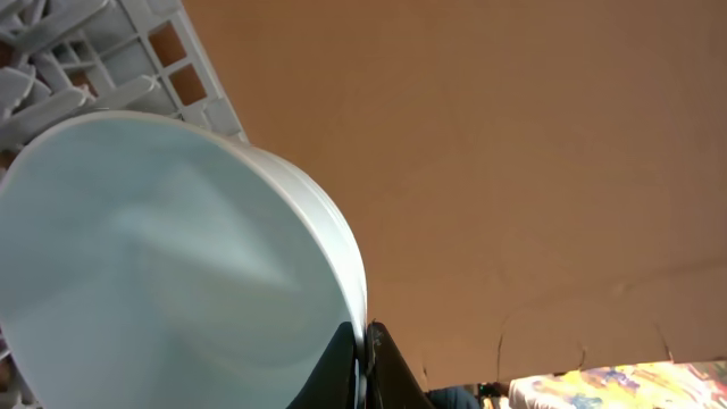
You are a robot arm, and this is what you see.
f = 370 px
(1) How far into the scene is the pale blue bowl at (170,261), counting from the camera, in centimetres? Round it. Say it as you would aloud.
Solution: thirteen centimetres
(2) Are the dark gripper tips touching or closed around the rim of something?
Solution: Yes, a pale rim
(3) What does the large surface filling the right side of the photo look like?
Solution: A plain brown surface
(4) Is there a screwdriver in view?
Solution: No, there is no screwdriver in view.
